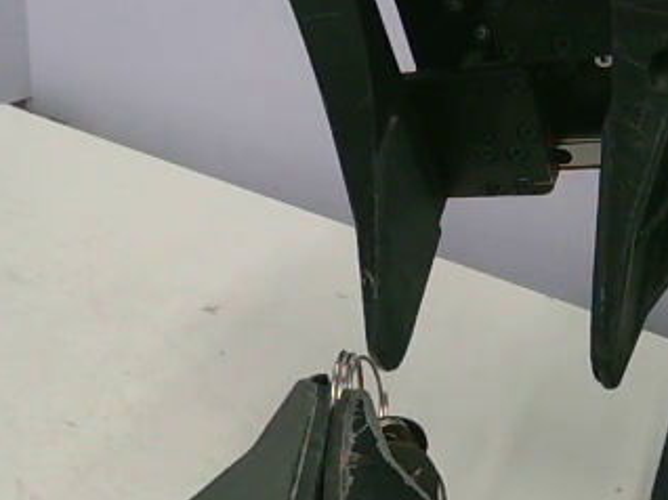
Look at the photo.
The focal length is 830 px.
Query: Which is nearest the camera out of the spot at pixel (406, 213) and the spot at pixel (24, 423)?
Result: the spot at pixel (406, 213)
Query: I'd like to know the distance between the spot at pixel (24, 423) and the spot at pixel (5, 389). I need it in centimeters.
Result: 3.4 centimeters
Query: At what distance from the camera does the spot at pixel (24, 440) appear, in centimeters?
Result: 45.6 centimeters
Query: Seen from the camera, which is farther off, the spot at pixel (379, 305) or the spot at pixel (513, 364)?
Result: the spot at pixel (513, 364)
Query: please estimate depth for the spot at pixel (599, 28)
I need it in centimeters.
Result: 22.8 centimeters
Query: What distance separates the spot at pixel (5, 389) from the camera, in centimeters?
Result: 49.1 centimeters
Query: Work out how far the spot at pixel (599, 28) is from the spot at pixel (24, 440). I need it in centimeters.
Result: 37.4 centimeters
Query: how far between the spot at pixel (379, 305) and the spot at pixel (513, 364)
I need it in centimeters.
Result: 36.1 centimeters
